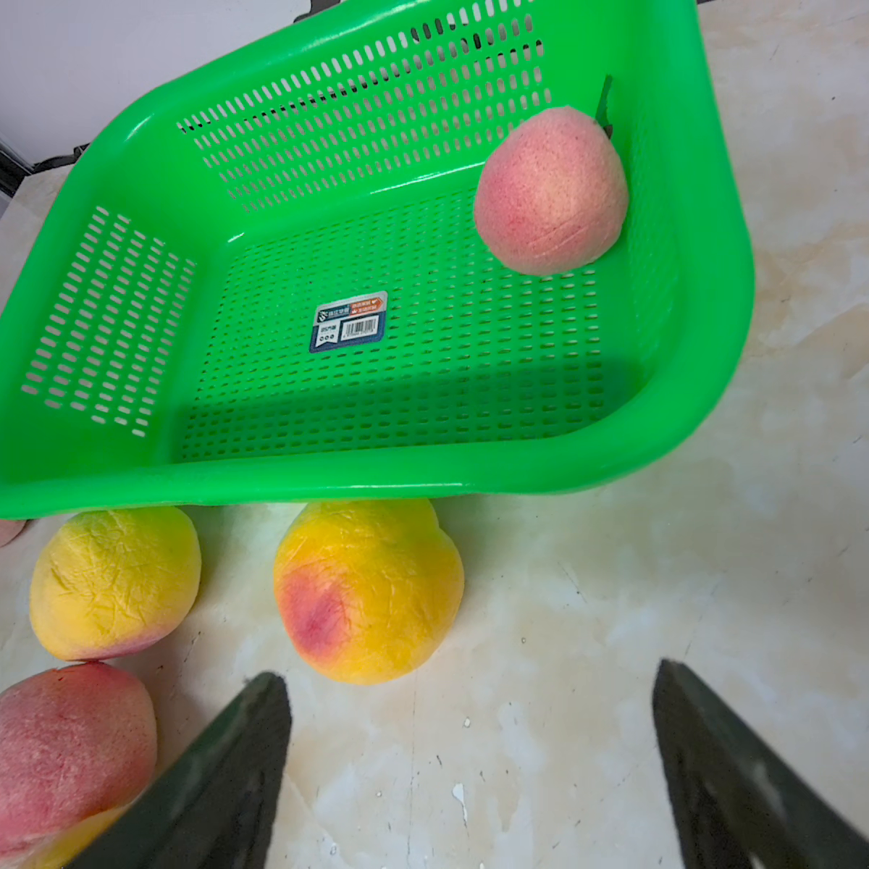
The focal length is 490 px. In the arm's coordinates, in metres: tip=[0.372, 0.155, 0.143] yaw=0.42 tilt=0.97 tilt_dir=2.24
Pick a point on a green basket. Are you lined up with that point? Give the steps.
Green basket: at (275, 191)
Going straight down, the gripper lands at: (576, 692)
Gap right in the image ≈ -0.186 m
Gap up in the image ≈ 0.304 m
Image right, in the arm's axes = (cos(yaw), sin(yaw)) = (cos(0.42), sin(0.42)) = (0.913, 0.408)
Image up, in the arm's axes = (-sin(yaw), cos(yaw)) = (-0.408, 0.913)
Move = gap right × image right + gap up × image up = -0.186 × (0.913, 0.408) + 0.304 × (-0.408, 0.913) = (-0.294, 0.202) m
Target = tip + move = (0.372, 0.155) + (-0.294, 0.202) = (0.078, 0.357) m
Distance to move = √((-0.294)² + 0.202²) = 0.357 m
Lined up (within 0.02 m)? 0.357 ≥ 0.02, so no
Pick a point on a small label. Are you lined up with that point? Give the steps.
Small label: at (352, 321)
Going straight down, the gripper lands at: (576, 692)
Gap right in the image ≈ -0.126 m
Gap up in the image ≈ 0.201 m
Image right, in the arm's axes = (cos(yaw), sin(yaw)) = (cos(0.42), sin(0.42)) = (0.913, 0.408)
Image up, in the arm's axes = (-sin(yaw), cos(yaw)) = (-0.408, 0.913)
Move = gap right × image right + gap up × image up = -0.126 × (0.913, 0.408) + 0.201 × (-0.408, 0.913) = (-0.197, 0.132) m
Target = tip + move = (0.372, 0.155) + (-0.197, 0.132) = (0.175, 0.287) m
Distance to move = √((-0.197)² + 0.132²) = 0.237 m
Lined up (within 0.02 m)? 0.237 ≥ 0.02, so no
